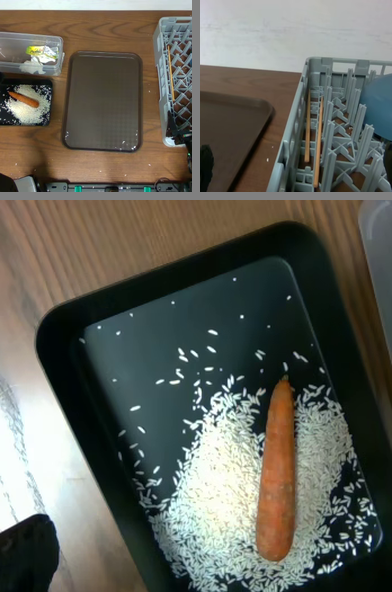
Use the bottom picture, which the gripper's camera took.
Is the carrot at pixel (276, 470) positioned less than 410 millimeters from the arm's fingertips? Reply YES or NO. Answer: YES
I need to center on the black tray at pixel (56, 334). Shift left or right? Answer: Left, that's it.
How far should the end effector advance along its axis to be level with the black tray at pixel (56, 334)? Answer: 15.6 centimeters in the pointing direction.
